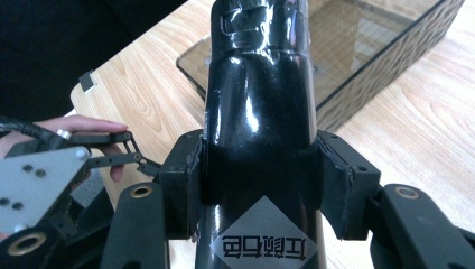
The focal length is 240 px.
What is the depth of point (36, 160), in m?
0.161
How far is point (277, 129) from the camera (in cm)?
8.0
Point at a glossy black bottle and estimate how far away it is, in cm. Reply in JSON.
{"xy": [259, 133], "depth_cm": 8.0}
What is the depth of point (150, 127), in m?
0.338
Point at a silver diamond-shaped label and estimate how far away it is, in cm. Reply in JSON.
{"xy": [262, 242], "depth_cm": 7.7}
